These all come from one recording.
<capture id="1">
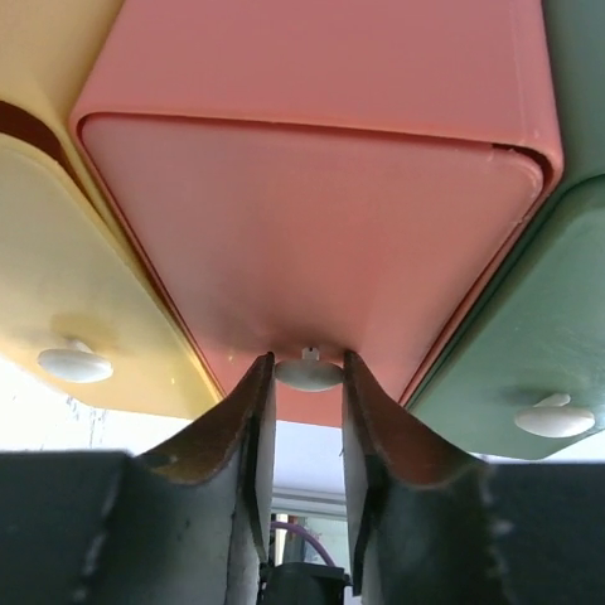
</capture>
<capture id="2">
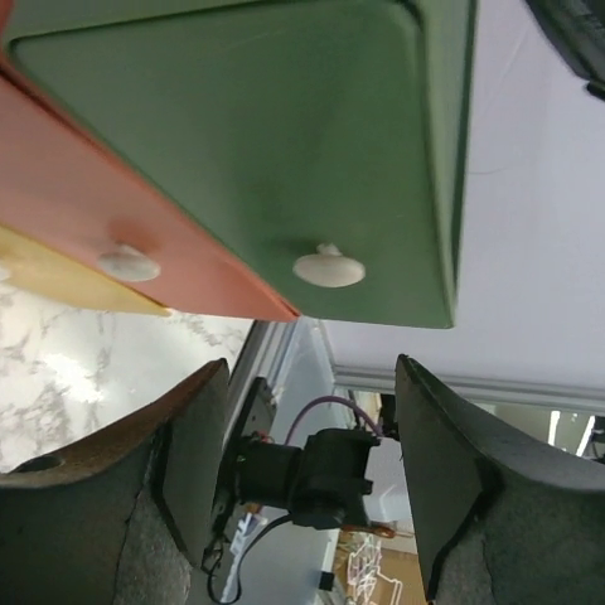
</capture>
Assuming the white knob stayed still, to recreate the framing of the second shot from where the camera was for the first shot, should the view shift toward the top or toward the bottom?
toward the bottom
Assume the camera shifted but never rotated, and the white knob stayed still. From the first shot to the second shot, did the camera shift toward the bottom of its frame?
yes
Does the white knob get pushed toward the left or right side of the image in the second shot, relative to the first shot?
right
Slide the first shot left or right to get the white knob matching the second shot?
right
